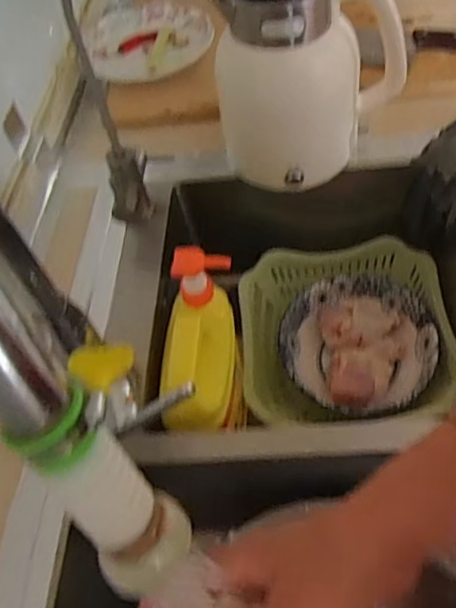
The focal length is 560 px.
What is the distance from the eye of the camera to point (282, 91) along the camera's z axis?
563 millimetres

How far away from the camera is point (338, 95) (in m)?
0.581

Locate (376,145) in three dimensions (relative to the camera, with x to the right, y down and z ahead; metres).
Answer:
(0.195, -0.209, 0.704)

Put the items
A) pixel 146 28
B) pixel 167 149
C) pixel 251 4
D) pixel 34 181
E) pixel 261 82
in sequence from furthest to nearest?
pixel 146 28, pixel 167 149, pixel 34 181, pixel 261 82, pixel 251 4

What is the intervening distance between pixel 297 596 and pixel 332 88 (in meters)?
0.470

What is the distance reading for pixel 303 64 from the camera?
1.790 feet

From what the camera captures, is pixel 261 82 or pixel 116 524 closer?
pixel 116 524

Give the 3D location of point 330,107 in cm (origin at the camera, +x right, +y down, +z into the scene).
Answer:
(11.3, -21.5, 58.7)

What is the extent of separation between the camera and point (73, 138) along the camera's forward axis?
0.706m

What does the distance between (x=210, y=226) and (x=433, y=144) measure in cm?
30.3

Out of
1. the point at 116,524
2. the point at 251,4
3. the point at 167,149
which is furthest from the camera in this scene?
the point at 167,149

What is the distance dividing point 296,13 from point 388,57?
0.144 m

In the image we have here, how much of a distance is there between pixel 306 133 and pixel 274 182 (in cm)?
7.0

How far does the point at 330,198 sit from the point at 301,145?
163mm

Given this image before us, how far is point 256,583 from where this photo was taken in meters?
0.331

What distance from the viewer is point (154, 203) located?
67.6cm

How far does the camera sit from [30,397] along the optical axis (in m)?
0.201

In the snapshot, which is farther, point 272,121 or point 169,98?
point 169,98

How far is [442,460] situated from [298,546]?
0.292 ft

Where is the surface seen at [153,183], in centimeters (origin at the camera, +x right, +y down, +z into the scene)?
(-8.9, -14.9, 68.0)

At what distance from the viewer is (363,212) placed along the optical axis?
76.5 cm

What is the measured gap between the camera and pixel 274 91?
562 millimetres
